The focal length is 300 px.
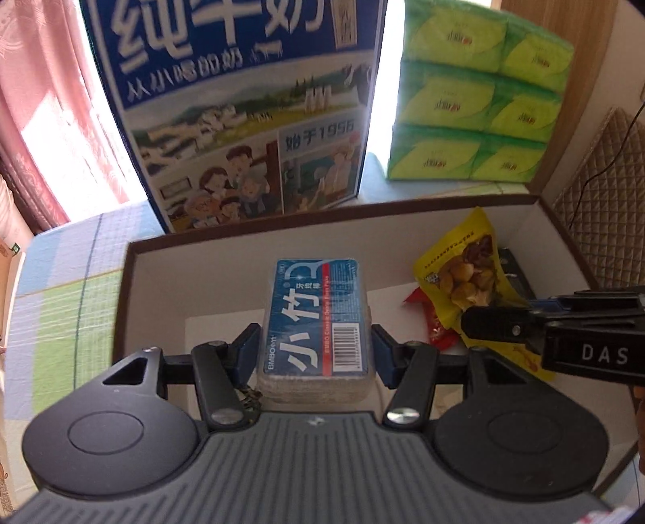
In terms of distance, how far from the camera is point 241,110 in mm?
201

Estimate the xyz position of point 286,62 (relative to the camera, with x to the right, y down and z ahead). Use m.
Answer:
(-0.022, -0.145, 0.188)

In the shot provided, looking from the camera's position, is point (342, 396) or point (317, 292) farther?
point (317, 292)

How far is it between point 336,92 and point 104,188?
4.234 feet

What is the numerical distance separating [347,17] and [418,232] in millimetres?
182

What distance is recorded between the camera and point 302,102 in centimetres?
22.4

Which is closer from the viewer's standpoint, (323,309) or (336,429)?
(336,429)

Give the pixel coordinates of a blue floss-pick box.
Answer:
(317, 318)

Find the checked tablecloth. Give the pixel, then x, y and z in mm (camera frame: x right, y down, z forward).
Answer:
(60, 302), at (-314, 55, 266)

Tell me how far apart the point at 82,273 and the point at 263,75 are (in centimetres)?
31.4

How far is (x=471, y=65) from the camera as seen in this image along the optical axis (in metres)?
0.260

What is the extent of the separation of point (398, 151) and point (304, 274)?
0.867 feet

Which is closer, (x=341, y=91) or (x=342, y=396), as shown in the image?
(x=342, y=396)

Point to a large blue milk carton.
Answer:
(241,113)

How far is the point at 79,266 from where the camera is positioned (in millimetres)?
298

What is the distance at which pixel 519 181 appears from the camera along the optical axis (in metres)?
0.394

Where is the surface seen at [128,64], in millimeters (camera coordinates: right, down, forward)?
(-114, -117, 127)

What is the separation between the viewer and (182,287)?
219mm

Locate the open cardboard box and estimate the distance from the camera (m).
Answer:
(281, 225), 0.195 m

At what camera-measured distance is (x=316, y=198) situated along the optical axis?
32.9cm

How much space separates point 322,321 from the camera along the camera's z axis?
141 mm
